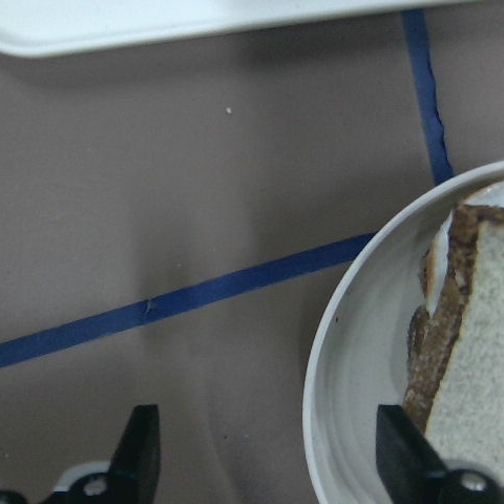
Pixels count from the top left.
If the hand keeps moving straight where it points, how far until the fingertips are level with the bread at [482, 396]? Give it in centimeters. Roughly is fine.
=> 2
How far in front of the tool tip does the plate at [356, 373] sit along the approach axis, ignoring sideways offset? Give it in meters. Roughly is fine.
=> 0.05
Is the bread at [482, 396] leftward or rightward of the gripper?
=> right
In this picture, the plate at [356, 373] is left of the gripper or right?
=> right
